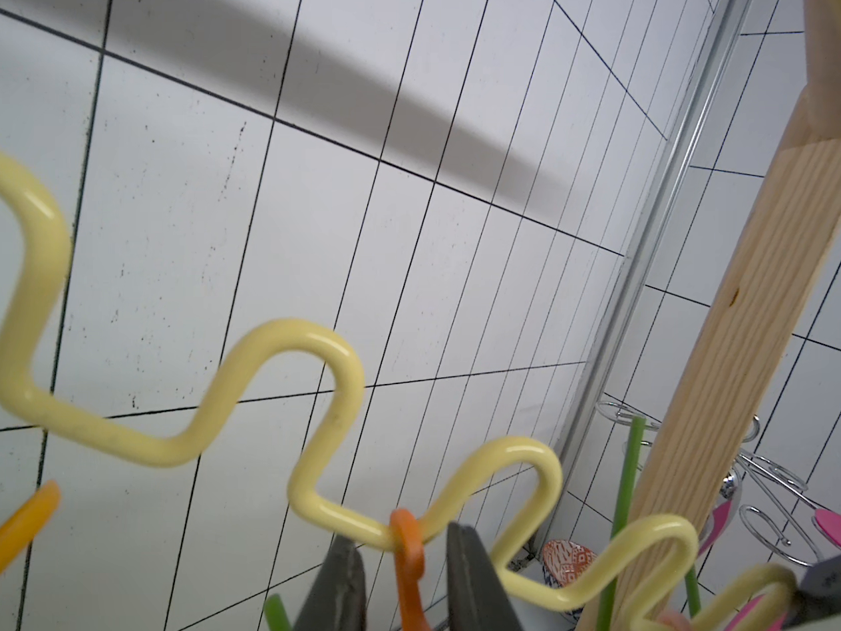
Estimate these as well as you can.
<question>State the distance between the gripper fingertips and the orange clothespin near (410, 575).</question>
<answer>9 mm.</answer>
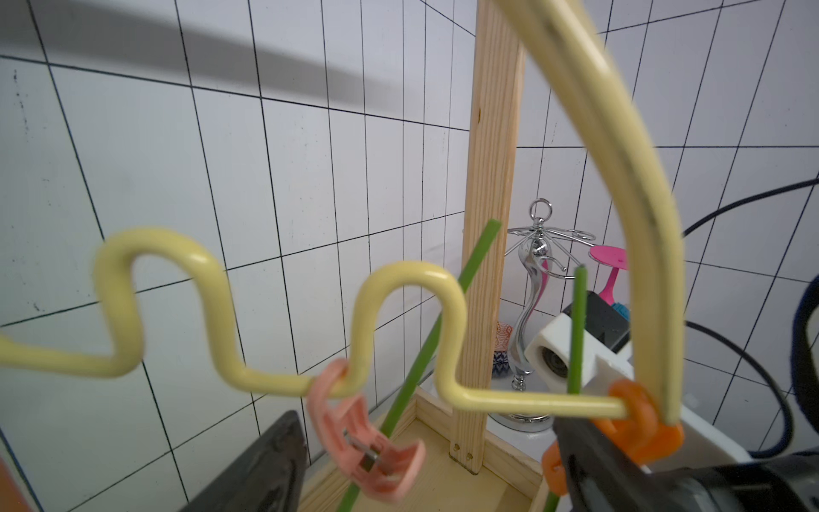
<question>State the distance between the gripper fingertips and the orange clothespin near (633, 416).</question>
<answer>62 mm.</answer>
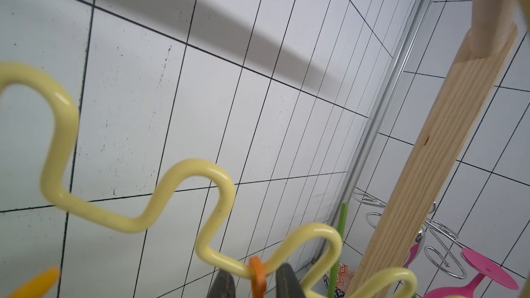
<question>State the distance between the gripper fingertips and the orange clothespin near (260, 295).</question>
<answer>11 mm.</answer>
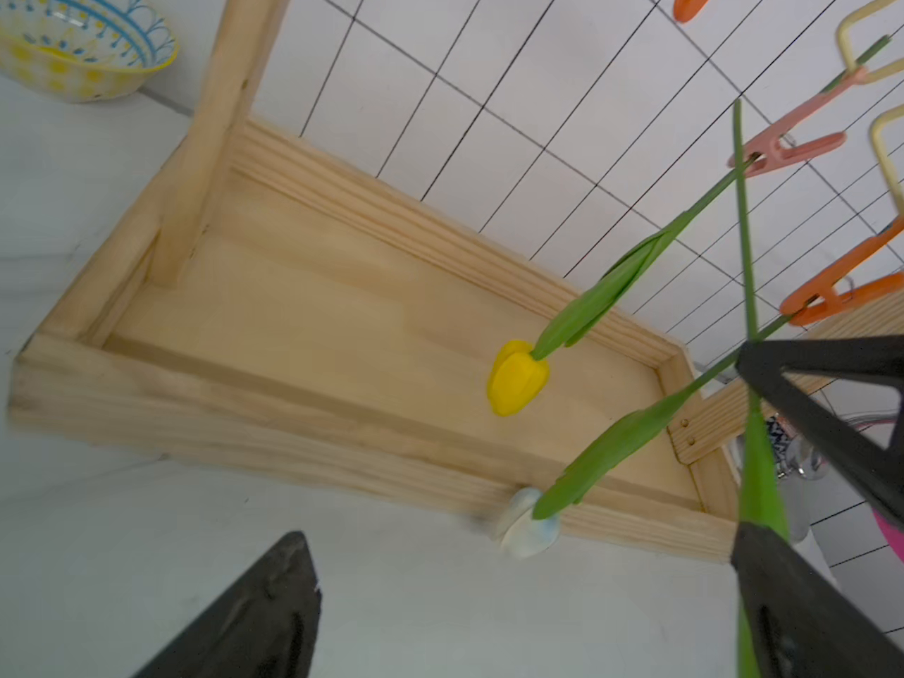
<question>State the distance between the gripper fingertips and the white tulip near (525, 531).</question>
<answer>239 mm.</answer>
